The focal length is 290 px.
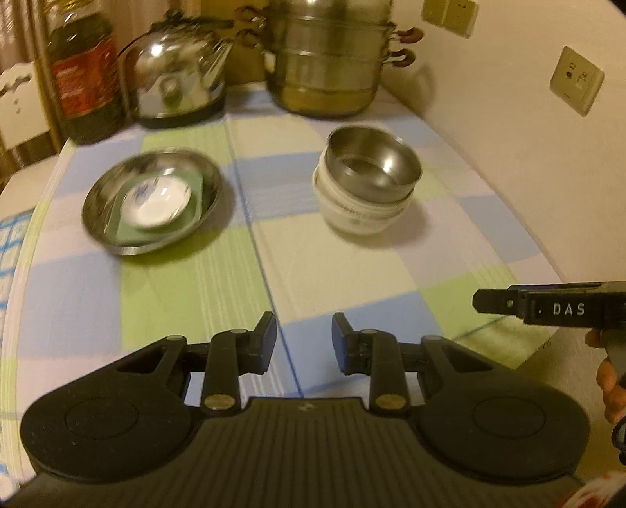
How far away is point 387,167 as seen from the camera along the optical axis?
358mm

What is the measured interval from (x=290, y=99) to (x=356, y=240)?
35.3cm

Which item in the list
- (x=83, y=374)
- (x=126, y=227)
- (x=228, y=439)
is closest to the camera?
(x=228, y=439)

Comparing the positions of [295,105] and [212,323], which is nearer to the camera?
[212,323]

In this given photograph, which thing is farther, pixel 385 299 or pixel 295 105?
pixel 295 105

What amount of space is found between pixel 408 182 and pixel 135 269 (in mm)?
348

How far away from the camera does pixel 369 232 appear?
342 mm

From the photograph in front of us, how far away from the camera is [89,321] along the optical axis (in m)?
0.263

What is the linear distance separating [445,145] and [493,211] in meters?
0.205

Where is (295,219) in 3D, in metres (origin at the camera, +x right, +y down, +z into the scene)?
(-0.014, -0.036, 0.389)

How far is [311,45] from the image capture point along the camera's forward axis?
44.4 centimetres

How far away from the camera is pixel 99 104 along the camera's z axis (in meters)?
0.425

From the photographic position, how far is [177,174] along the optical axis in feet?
1.353

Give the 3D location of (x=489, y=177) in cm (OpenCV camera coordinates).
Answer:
(37.5, -14.1, 50.0)

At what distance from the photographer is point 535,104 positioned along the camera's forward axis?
342 mm

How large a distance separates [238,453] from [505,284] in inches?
16.87

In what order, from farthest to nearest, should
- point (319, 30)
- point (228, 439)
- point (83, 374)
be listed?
1. point (319, 30)
2. point (83, 374)
3. point (228, 439)

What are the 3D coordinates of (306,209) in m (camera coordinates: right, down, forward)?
(-0.001, -0.052, 0.403)

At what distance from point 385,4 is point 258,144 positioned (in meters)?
0.393

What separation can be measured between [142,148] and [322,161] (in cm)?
37.3

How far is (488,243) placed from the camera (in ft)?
1.296

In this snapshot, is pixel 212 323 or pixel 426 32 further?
pixel 426 32

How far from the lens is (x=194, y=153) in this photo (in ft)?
1.371
